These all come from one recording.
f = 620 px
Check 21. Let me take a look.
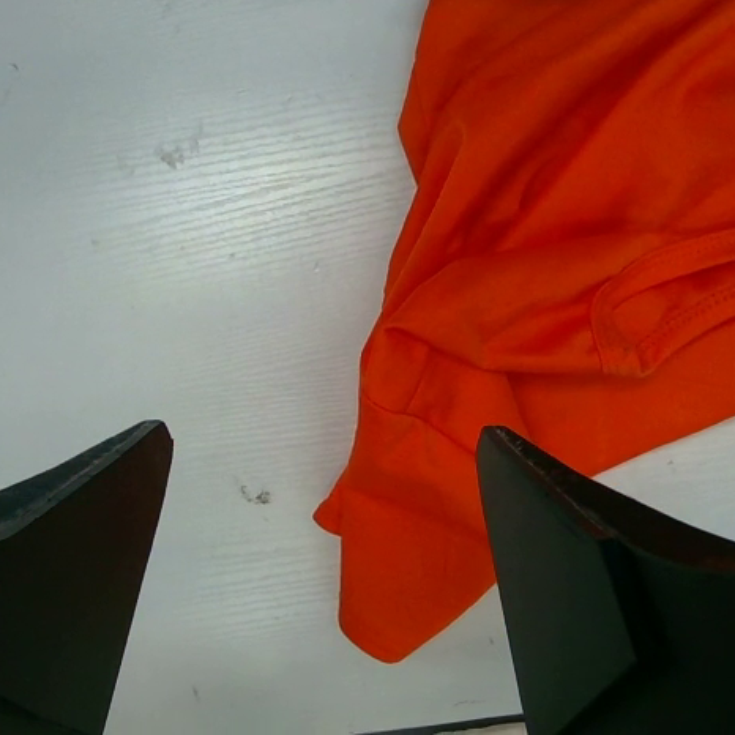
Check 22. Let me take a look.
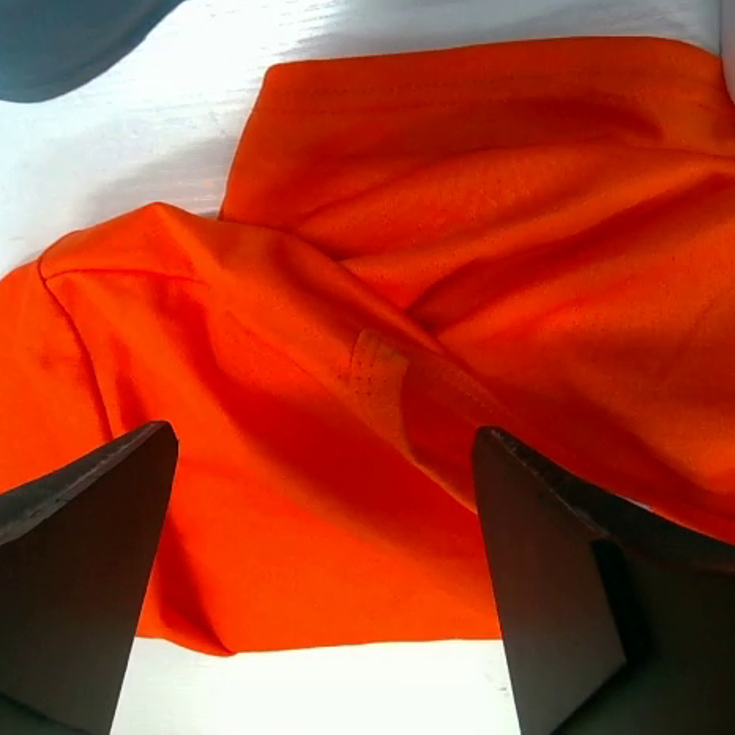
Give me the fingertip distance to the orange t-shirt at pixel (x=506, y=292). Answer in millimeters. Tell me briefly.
Something like 84 mm.
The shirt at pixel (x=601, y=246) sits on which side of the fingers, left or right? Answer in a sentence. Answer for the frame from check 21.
I'd say right.
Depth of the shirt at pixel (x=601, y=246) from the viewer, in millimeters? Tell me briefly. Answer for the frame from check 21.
Depth: 267 mm.
